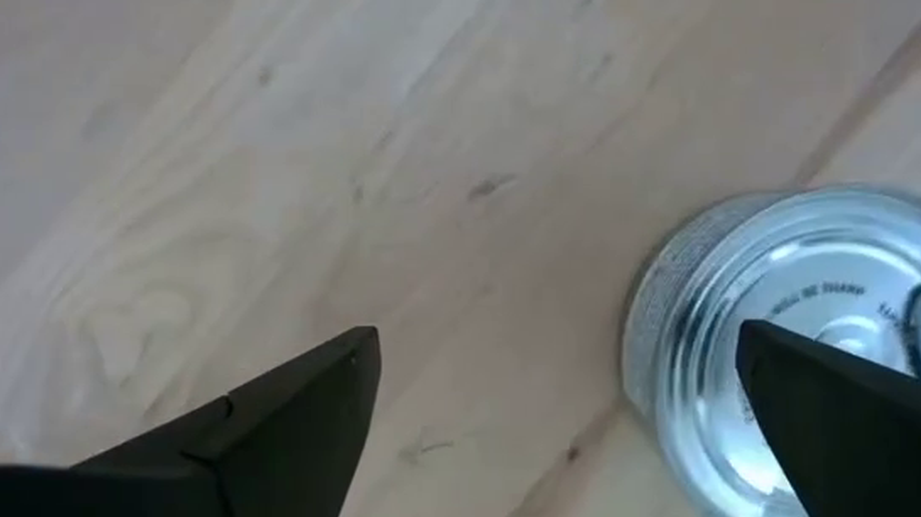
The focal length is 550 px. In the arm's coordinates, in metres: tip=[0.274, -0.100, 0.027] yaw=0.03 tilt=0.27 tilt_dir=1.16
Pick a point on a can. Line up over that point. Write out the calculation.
Can: pixel (842, 262)
Where the gripper would land: (528, 301)
Gap right in the picture ≈ 0.063 m
Gap up in the picture ≈ 0.014 m
Picture right, in the arm's axes = (cos(yaw), sin(yaw)) = (cos(0.03), sin(0.03)) = (1.000, 0.030)
Picture up, in the arm's axes = (-sin(yaw), cos(yaw)) = (-0.030, 1.000)
Move = gap right · picture right + gap up · picture up = 0.063 · (1.000, 0.030) + 0.014 · (-0.030, 1.000) = (0.063, 0.016) m
Target = tip + move = (0.274, -0.100) + (0.063, 0.016) = (0.337, -0.084) m
Length of the move = √(0.063² + 0.016²) = 0.065 m
Lined up already (within 0.02 m)? 0.065 ≥ 0.02, so no
